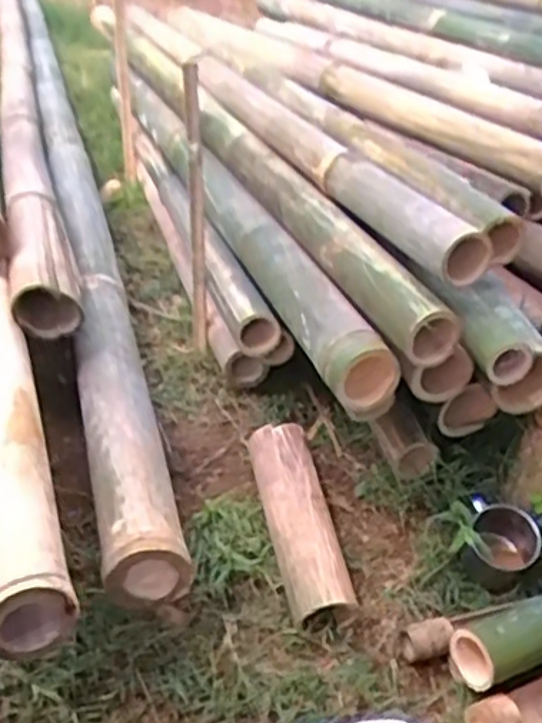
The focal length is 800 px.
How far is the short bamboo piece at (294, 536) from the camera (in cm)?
86.2
